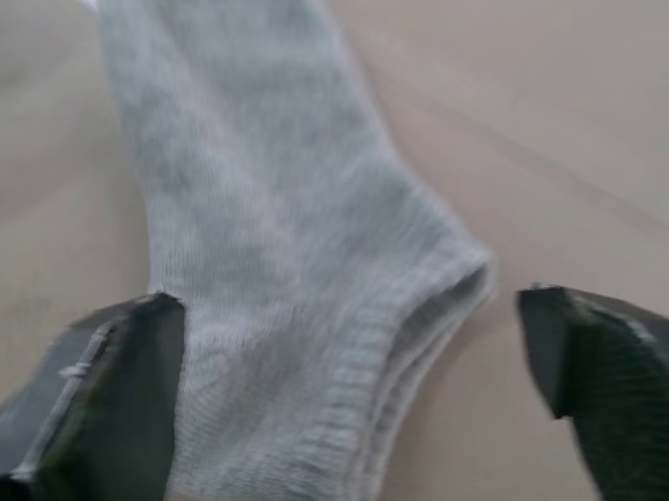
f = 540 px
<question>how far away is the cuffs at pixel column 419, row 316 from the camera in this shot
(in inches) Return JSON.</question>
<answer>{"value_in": 5.3}</answer>
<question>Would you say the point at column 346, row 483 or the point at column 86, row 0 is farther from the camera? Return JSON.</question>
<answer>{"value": "point at column 86, row 0"}</answer>
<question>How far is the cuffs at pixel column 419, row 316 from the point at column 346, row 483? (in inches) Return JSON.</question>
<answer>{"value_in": 1.7}</answer>
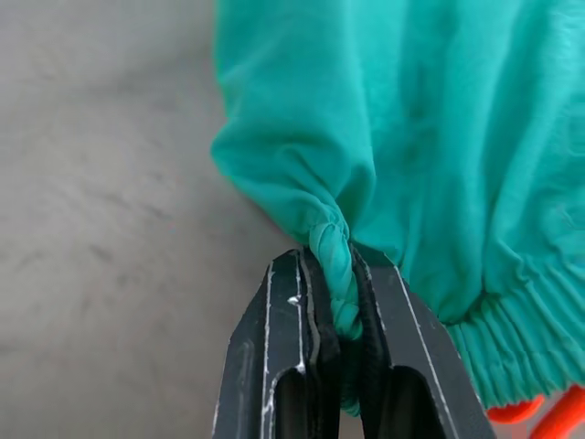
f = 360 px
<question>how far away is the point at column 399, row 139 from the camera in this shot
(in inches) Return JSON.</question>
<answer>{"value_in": 4.0}</answer>
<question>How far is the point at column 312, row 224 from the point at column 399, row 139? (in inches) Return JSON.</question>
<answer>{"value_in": 1.6}</answer>
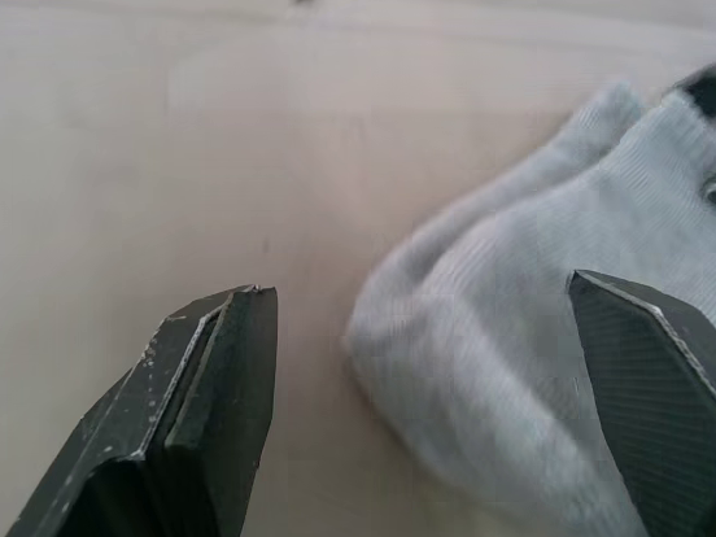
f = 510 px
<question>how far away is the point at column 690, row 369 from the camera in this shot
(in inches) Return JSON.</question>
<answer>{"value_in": 2.5}</answer>
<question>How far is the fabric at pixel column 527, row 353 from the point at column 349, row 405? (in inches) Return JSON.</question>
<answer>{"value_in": 1.5}</answer>
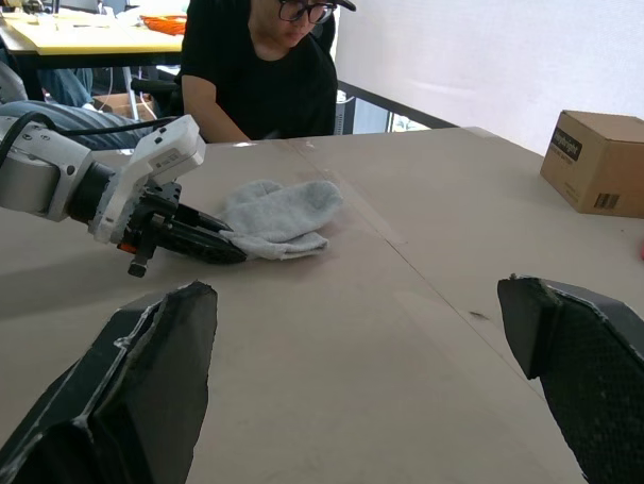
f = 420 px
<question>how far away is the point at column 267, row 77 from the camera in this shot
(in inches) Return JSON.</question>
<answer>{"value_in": 33.9}</answer>
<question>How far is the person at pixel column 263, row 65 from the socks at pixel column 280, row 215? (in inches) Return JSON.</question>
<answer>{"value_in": 21.6}</answer>
